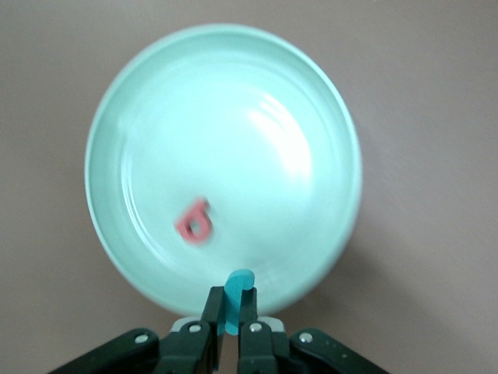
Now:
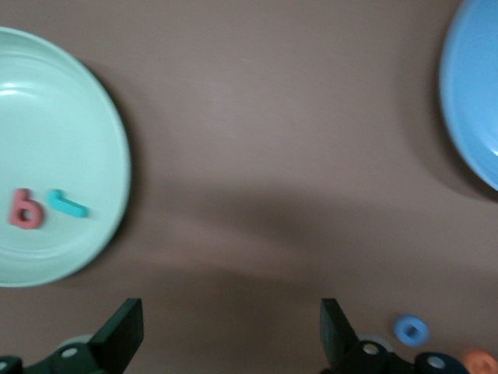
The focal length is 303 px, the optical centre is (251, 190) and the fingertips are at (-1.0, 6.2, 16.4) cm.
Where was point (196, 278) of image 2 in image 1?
out of view
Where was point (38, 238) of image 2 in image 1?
[191, 257]
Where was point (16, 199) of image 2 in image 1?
[194, 207]
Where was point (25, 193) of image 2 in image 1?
[204, 205]
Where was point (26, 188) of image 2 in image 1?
[208, 200]
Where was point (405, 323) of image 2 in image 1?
out of view
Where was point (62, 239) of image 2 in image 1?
[209, 269]
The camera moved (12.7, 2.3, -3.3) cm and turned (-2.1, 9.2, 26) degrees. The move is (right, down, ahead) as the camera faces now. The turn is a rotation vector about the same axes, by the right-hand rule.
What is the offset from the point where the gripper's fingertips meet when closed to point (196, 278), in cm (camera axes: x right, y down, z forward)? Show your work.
In image 1: out of view, so can't triangulate
Depth: about 26.4 cm
Right of the camera = (x - centre x) * depth / focal length = (196 - 251) * 26.4 / 303 = -4.8 cm
Down from the camera = (y - centre y) * depth / focal length = (278 - 190) * 26.4 / 303 = 7.7 cm
From the fingertips = (right, down, depth) - fingertips = (-4.8, 7.7, 26.4) - (-1.0, 6.2, 16.4) = (-3.8, 1.5, 10.0) cm
Is that point where the fingertips would close? no
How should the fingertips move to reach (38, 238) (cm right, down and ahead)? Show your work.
In image 1: (191, 257)
Lens distortion: small
Corrected for the turn = (191, 257) rotated by (2.1, -9.2, -26) degrees = (176, 279)
Shift in x = 176 - 38 = 138 px
Pixels from centre = 176 - 251 = -75 px
Depth = (focal length * move right - pixels from centre * move ahead) / shift = (303 * 12.7 - (-75) * (-3.3)) / 138 = (3848.1 - 247.5) / 138 = 3600.6 / 138 = 26.1 cm
Right of the camera: about -18.6 cm
Down from the camera: about 4.2 cm
From the fingertips = (right, down, depth) - fingertips = (-18.6, 4.2, 26.1) - (-1.0, 6.2, 16.4) = (-17.6, -2.0, 9.7) cm
Is that point where the fingertips would close? no
